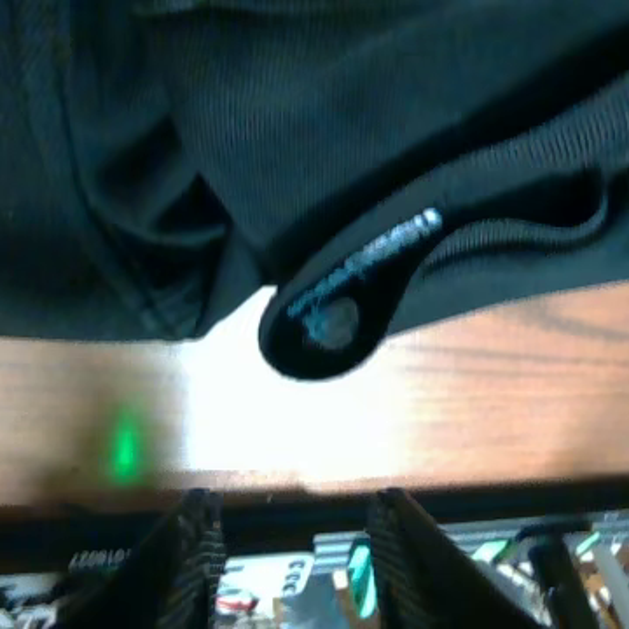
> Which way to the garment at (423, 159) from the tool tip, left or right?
Right
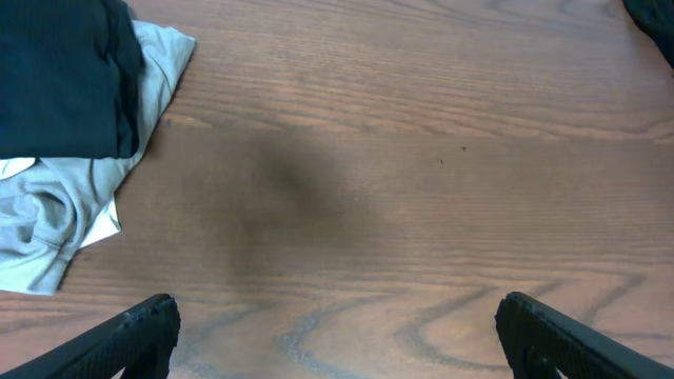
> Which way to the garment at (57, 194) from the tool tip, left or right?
Left
